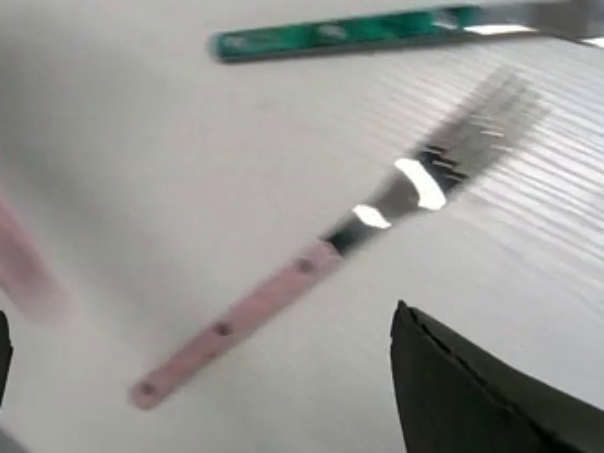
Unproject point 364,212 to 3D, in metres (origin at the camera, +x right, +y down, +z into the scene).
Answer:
(0.026, -0.006, 0.309)

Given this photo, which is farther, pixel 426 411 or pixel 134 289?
pixel 134 289

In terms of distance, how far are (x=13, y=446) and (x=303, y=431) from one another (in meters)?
0.151

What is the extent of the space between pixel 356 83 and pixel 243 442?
0.166 metres

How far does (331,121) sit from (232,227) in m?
0.065

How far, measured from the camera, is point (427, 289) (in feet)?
0.986

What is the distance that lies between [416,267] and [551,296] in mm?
53

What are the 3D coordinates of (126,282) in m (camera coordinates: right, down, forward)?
(-0.084, 0.027, 0.336)

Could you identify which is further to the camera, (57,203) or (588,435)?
(57,203)

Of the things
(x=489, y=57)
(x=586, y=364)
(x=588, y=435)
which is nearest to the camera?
(x=588, y=435)

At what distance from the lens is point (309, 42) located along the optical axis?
1.046 ft

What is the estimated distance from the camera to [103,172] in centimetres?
34.6

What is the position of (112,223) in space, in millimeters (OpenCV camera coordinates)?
(-93, -1, 341)

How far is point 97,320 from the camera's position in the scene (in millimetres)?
338

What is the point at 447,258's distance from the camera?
300 mm

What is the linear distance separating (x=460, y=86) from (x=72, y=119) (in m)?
0.188

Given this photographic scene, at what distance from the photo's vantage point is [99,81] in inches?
13.88

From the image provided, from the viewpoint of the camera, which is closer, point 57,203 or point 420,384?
point 420,384

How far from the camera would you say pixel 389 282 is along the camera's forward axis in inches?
12.00

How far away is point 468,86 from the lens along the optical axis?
306 millimetres

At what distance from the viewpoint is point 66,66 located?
0.358 metres

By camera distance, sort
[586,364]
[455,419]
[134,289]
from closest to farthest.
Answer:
[455,419]
[586,364]
[134,289]

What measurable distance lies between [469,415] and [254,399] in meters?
0.219
